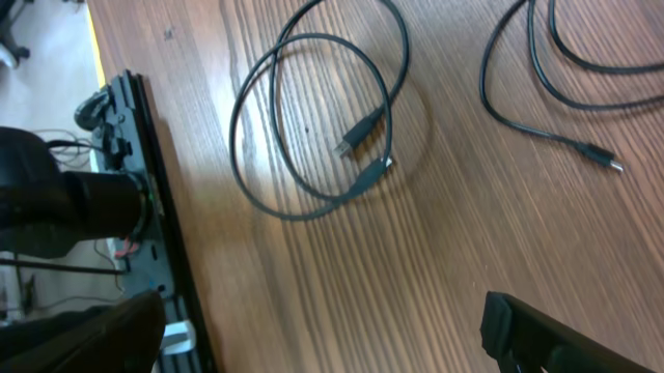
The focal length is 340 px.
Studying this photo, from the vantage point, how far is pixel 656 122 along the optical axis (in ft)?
0.660

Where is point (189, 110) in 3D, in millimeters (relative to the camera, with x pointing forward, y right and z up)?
(349, -145, 79)

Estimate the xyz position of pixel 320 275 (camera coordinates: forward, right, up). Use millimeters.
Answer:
(283, -7, -75)

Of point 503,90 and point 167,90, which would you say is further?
point 167,90

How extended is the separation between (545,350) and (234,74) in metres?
0.324

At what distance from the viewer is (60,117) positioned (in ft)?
6.017

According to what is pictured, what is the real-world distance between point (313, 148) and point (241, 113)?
3.40 inches

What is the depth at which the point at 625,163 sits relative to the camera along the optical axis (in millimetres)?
206

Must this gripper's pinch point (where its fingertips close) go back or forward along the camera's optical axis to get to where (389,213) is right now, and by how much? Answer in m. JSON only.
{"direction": "forward", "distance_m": 0.167}

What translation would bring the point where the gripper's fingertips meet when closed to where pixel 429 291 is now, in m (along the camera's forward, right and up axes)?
(0.153, 0.074, -0.044)

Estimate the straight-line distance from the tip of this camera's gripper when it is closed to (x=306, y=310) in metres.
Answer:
0.206

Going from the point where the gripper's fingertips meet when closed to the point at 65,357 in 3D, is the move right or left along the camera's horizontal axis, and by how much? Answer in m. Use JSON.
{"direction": "left", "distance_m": 0.047}

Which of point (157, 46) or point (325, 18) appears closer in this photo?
point (325, 18)

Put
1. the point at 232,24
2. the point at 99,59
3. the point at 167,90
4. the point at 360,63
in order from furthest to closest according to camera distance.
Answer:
the point at 99,59
the point at 167,90
the point at 232,24
the point at 360,63

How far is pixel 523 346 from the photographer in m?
0.079

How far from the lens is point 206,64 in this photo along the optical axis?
1.121 ft

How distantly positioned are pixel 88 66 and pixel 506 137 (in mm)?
2153

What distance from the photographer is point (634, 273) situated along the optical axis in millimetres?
202

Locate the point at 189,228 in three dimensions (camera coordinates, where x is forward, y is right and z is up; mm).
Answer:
(343, -142, -44)

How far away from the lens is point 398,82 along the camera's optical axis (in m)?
0.261

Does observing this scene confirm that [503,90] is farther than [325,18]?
No

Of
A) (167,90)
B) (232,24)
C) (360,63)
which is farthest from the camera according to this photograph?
(167,90)

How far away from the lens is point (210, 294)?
0.329m

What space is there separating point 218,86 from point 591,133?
1.019ft

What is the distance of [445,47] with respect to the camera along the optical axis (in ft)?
0.821

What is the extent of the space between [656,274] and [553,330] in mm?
196

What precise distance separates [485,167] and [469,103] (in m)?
0.048
